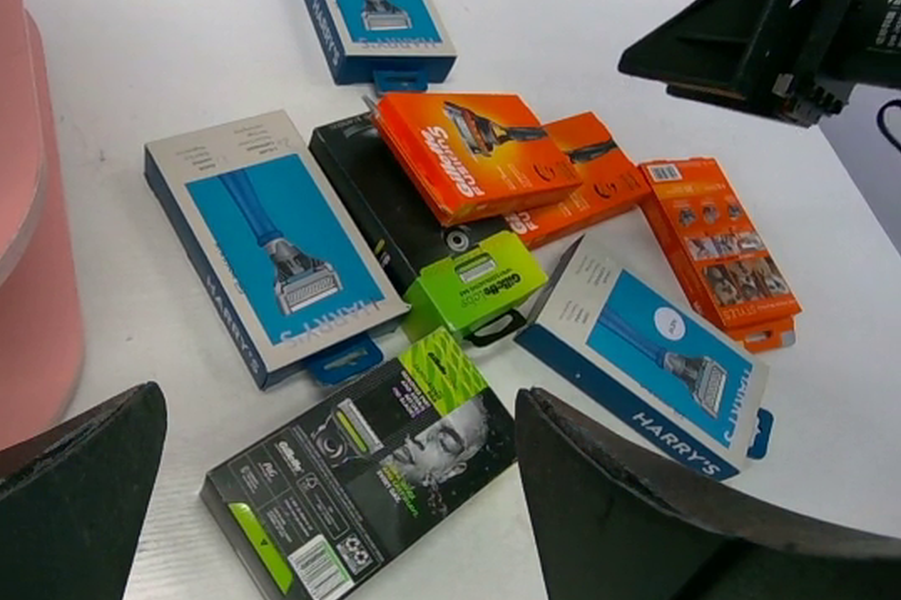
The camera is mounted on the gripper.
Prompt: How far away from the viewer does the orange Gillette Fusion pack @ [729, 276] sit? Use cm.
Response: 58.5 cm

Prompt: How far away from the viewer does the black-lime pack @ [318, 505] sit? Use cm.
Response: 36.1 cm

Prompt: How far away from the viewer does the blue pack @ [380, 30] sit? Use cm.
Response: 57.9 cm

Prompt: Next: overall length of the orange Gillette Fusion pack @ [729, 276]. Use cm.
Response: 19.7 cm

